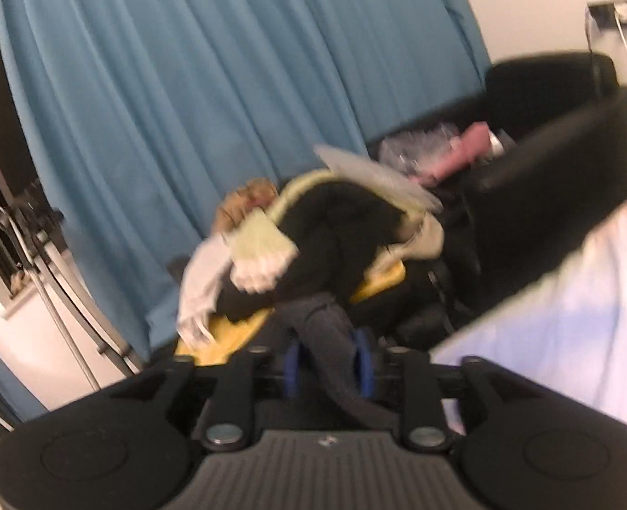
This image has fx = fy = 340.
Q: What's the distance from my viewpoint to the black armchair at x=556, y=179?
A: 521 millimetres.
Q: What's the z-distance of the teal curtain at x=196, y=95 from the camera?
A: 997 millimetres.
